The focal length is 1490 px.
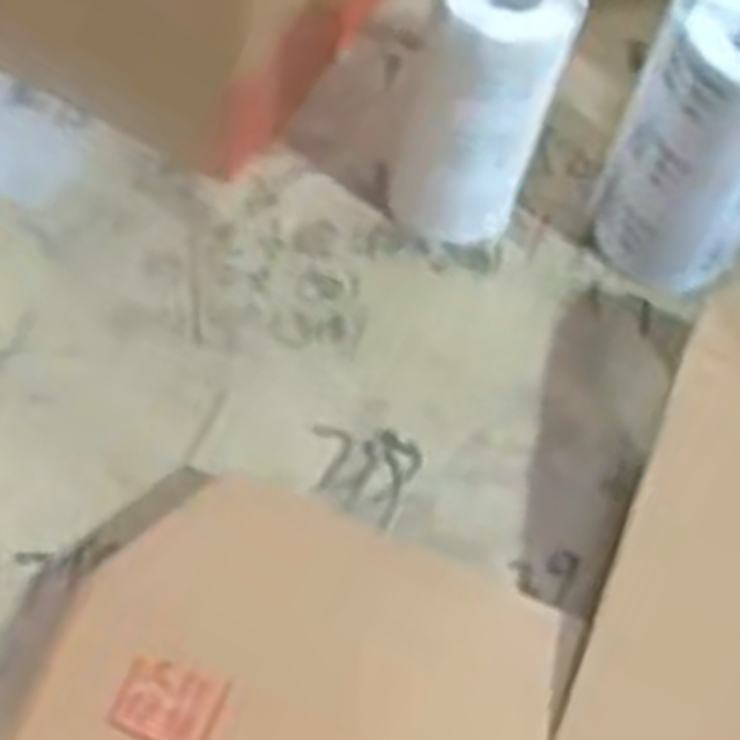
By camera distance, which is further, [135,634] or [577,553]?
[577,553]

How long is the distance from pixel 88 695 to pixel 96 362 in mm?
105

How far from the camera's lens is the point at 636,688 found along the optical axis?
39.4 cm

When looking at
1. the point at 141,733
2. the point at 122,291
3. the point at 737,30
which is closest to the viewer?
the point at 141,733

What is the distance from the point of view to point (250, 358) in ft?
1.452

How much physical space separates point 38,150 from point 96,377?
0.088 meters

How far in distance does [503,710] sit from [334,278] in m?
0.142

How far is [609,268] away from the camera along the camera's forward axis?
0.478 metres

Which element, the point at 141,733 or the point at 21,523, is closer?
the point at 141,733

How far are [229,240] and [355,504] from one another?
0.306 ft

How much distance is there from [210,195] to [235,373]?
0.064 meters

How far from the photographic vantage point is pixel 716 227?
0.447m

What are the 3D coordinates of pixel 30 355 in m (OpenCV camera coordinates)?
(-0.099, -0.004, 0.431)

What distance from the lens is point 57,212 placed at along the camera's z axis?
458mm

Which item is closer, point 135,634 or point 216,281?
point 135,634

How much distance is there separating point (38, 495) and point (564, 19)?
195 mm

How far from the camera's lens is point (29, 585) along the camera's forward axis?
398 millimetres

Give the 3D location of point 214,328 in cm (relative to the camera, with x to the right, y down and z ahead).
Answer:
(-4.7, -1.2, 44.5)

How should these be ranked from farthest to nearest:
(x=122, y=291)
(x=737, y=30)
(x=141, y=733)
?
(x=122, y=291) → (x=737, y=30) → (x=141, y=733)

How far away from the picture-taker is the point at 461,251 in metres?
0.475

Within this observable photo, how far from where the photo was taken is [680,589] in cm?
40.3

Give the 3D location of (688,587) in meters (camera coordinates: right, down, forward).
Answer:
(0.083, 0.057, 0.403)

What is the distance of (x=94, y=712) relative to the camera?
367mm
